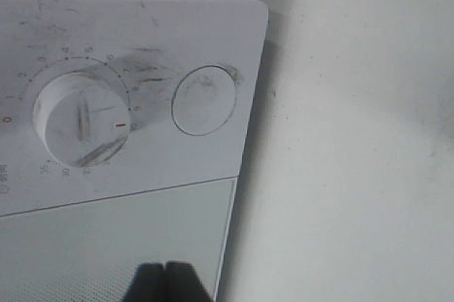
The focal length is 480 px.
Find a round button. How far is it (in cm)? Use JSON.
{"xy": [203, 100], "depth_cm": 23.2}
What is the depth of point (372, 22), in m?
0.20
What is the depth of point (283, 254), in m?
0.27
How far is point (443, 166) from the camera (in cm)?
17.7
